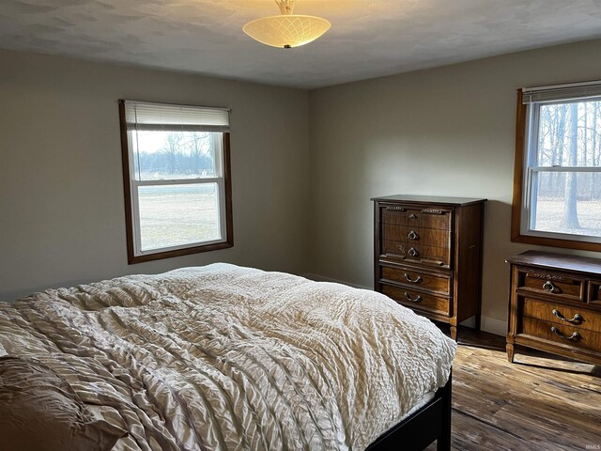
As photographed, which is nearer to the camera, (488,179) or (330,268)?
(488,179)

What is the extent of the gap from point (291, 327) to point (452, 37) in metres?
2.23

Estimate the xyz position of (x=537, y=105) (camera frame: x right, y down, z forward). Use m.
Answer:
(1.80, -0.91, 3.46)

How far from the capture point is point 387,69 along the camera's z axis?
4.02 meters

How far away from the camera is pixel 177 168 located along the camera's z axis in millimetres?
4137

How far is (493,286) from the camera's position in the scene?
149 inches

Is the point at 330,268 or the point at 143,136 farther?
the point at 330,268

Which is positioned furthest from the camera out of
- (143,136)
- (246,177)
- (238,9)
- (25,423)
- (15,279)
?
(246,177)

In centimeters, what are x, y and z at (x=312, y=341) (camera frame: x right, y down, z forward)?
(5, 45, 177)

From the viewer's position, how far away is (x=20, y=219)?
3.29m

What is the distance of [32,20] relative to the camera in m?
2.51

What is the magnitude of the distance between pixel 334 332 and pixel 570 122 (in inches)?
104

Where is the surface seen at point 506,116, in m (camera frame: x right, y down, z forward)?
(1.63, -0.86, 3.60)

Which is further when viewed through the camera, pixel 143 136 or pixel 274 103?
pixel 274 103

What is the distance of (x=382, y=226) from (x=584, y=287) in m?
1.58

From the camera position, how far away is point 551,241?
11.3 feet

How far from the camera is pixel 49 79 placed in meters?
3.35

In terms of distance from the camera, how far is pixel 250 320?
205 centimetres

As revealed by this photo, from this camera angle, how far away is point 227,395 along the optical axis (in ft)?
4.64

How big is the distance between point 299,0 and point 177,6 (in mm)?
619

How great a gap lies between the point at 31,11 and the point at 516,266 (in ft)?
10.9

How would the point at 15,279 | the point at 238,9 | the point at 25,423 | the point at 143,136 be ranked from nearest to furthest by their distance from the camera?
the point at 25,423 < the point at 238,9 < the point at 15,279 < the point at 143,136

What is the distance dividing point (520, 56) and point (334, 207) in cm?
232
